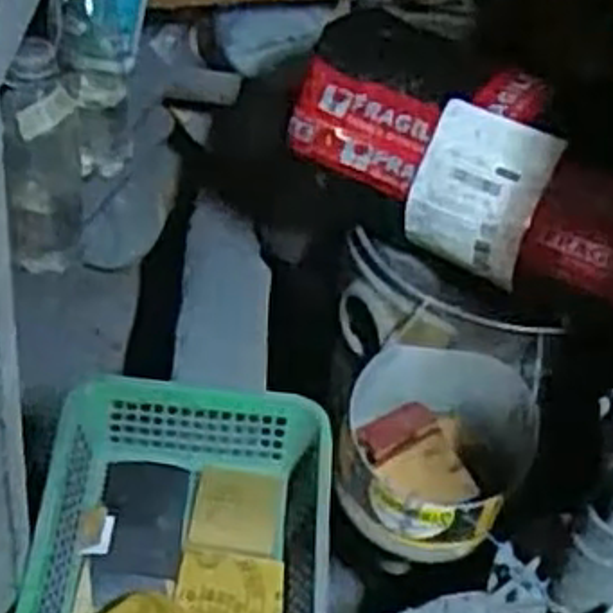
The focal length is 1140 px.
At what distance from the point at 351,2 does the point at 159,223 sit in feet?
1.381

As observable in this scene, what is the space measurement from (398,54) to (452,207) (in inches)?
7.26

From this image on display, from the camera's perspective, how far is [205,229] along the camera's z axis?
1.174 m

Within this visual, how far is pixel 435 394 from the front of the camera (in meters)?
0.939

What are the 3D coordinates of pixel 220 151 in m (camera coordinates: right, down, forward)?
(-0.098, -0.175, 1.277)

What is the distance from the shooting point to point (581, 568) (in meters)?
0.729

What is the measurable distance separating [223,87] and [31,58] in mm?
494

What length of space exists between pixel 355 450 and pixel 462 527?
0.100m

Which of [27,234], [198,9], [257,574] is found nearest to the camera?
[27,234]

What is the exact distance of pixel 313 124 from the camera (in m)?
0.927

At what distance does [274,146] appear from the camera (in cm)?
123.0

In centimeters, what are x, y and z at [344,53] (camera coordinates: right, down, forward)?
(3.3, -22.3, 99.8)

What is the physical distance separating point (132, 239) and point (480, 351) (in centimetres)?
57.4

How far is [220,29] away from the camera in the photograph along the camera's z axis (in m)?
1.145

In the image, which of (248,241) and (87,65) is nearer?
(87,65)

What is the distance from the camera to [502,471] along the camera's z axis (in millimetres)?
950

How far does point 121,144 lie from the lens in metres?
0.864

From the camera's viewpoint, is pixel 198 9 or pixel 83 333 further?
pixel 83 333

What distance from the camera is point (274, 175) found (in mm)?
1276

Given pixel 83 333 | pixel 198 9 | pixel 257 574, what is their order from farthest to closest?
pixel 83 333 → pixel 198 9 → pixel 257 574

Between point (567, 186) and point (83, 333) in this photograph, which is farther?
point (83, 333)

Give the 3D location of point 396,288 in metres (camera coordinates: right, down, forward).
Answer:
(0.074, -0.015, 0.939)

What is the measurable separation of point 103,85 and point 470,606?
0.464 m
